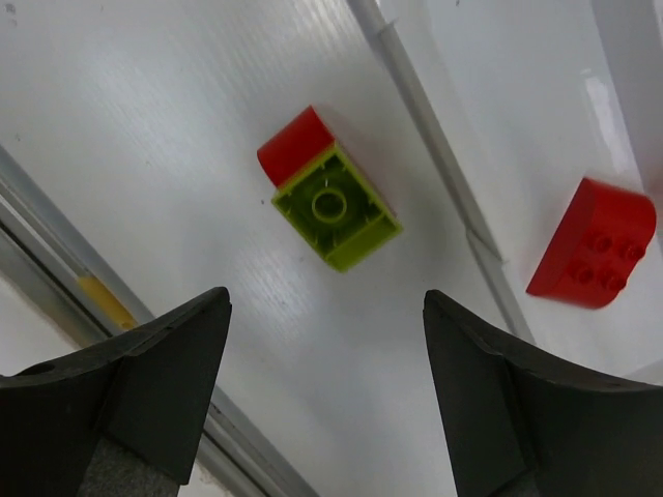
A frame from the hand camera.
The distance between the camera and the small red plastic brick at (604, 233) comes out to 7.0 inches.
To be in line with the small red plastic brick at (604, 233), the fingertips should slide 4.8 inches to the right.
